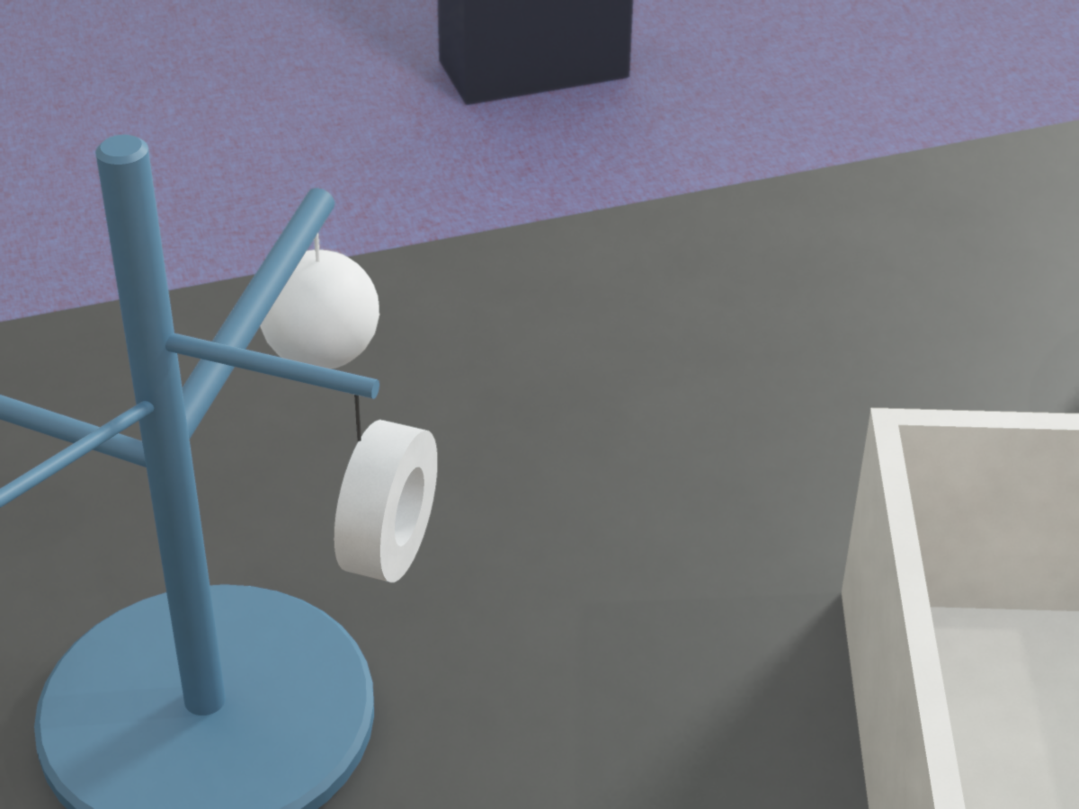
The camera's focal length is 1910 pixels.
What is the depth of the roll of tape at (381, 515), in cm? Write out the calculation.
Real span ~ 6.0 cm
Endpoints: (366, 575), (404, 425)
Apparent span = sqrt((404 - 366)**2 + (575 - 425)**2) = 155 px
Distance from the camera = focal length * real span / apparent span = 1910 * 6.0 / 155 = 73.9 cm
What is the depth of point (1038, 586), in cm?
93.0
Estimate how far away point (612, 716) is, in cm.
88.9
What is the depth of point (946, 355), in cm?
110.0
